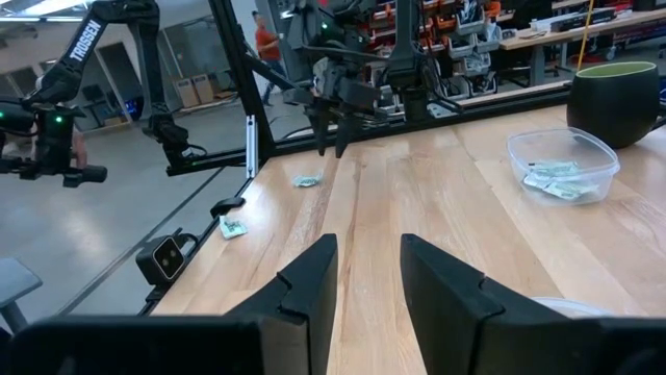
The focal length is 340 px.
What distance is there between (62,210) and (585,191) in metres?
4.26

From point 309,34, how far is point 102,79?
5011 millimetres

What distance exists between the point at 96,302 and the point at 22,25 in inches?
163.59

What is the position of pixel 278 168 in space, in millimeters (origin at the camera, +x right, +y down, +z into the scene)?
(-120, -44, 728)

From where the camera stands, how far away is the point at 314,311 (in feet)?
0.21

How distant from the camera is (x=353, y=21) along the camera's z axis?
0.53 meters

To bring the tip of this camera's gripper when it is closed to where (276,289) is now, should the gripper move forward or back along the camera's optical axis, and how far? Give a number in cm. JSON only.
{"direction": "back", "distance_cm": 4.1}

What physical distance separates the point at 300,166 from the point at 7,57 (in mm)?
5384

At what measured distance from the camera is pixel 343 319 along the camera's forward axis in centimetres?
31.0

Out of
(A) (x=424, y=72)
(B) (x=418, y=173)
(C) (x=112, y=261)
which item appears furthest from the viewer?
(C) (x=112, y=261)

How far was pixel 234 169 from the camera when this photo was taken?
82.2 centimetres

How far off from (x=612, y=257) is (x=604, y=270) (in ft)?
0.07

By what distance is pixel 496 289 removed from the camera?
68 millimetres

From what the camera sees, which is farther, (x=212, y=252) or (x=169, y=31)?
(x=169, y=31)

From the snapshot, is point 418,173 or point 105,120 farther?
point 105,120

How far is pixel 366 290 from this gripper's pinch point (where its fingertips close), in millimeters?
245

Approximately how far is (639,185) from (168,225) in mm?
2723

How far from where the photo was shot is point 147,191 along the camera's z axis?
3.35 metres

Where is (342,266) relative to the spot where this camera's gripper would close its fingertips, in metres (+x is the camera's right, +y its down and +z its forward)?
(0.000, 0.069, 0.271)

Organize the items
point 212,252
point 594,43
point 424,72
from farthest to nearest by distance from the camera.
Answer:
1. point 594,43
2. point 424,72
3. point 212,252

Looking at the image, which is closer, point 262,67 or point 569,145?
point 569,145

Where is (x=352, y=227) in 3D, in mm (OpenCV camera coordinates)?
(25, 51, 447)

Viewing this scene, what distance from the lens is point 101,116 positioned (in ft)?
14.67

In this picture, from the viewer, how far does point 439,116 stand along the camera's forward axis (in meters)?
0.72

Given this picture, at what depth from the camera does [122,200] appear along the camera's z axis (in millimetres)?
3265

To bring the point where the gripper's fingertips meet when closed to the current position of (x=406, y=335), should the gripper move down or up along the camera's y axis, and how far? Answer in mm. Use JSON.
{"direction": "down", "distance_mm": 104}

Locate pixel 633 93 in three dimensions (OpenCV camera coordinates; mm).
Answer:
(384, -122, 427)
